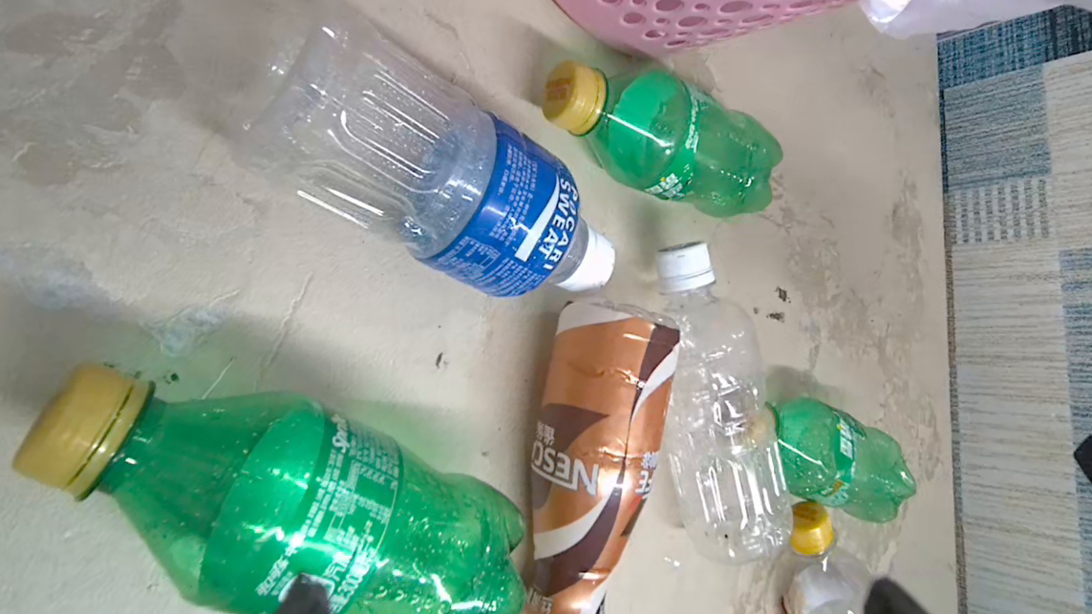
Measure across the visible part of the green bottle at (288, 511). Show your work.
Actual size ≈ 15.2 cm
Endpoints: (28, 436), (518, 578)
Size in pixels = sqrt((518 - 28)^2 + (578 - 436)^2) = 510 px
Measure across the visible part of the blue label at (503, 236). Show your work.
Actual size ≈ 5.8 cm
Endpoints: (478, 289), (546, 151)
Size in pixels = sqrt((546 - 478)^2 + (289 - 151)^2) = 154 px
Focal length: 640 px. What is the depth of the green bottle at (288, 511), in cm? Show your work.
Depth = focal length * actual size / size in pixels = 640 * 15.2 / 510 = 19.1 cm
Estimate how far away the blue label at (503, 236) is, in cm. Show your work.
Depth = focal length * actual size / size in pixels = 640 * 5.8 / 154 = 24.1 cm
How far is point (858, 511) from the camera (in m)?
0.449
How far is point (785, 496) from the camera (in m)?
0.355
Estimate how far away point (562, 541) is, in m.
0.278
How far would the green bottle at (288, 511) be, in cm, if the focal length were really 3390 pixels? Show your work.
Depth = focal length * actual size / size in pixels = 3390 * 15.2 / 510 = 101.0 cm
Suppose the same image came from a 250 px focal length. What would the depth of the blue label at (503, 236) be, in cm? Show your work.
Depth = focal length * actual size / size in pixels = 250 * 5.8 / 154 = 9.4 cm
